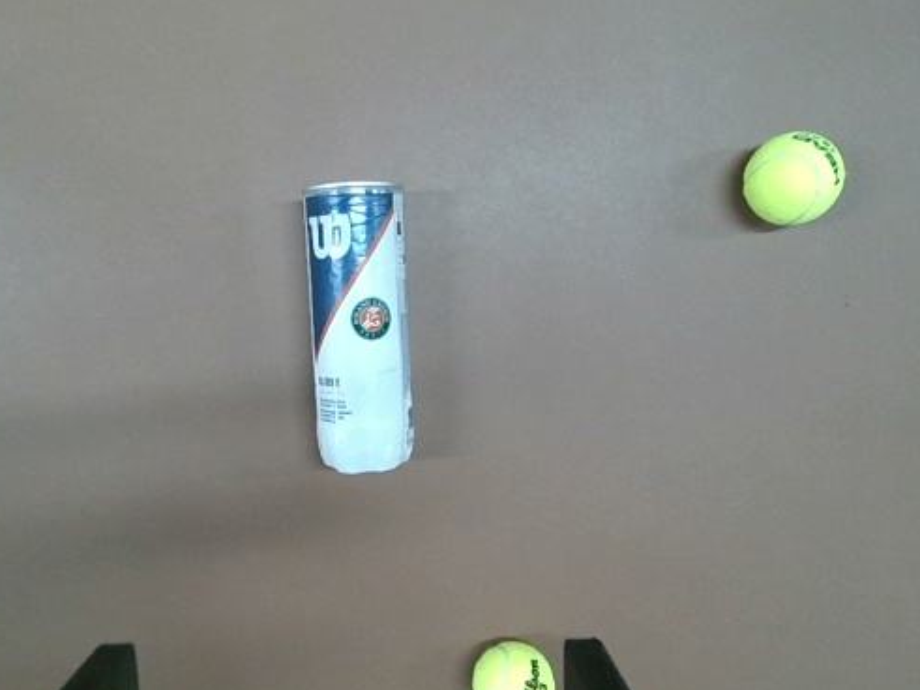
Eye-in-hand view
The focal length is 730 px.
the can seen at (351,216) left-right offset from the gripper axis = 0.019 meters left
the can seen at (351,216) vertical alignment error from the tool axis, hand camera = 0.137 meters up
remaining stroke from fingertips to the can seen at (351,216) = 0.352 meters
